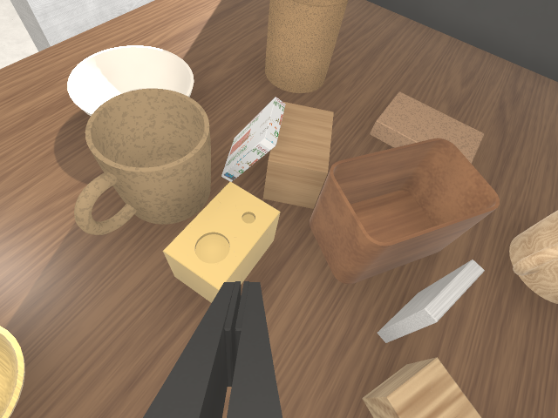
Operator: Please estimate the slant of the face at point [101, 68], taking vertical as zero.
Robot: 28 deg
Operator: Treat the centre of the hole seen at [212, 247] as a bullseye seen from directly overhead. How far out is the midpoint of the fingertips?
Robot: 67 mm
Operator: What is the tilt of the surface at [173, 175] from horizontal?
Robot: 89 deg
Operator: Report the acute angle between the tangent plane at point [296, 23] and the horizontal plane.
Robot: 89 deg
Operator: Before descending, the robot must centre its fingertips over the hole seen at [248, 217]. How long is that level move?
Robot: 88 mm
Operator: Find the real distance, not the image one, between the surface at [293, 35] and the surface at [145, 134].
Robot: 184 mm
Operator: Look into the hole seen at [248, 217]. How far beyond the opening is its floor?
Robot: 3 mm
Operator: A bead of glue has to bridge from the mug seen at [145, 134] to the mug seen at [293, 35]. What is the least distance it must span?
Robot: 149 mm
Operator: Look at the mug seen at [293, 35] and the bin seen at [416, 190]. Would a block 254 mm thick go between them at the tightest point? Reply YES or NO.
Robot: NO
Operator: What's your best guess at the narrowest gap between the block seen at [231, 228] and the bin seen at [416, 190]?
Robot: 37 mm
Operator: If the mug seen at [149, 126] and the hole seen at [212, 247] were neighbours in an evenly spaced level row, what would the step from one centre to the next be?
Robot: 95 mm
